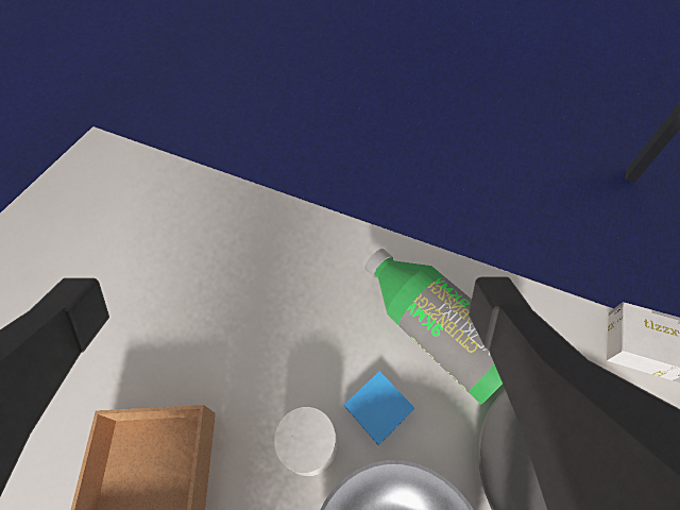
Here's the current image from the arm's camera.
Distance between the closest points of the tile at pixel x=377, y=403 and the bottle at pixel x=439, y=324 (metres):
0.046 m
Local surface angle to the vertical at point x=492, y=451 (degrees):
67 deg
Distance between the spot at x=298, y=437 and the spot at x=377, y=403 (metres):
0.084 m
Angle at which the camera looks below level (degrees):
59 deg
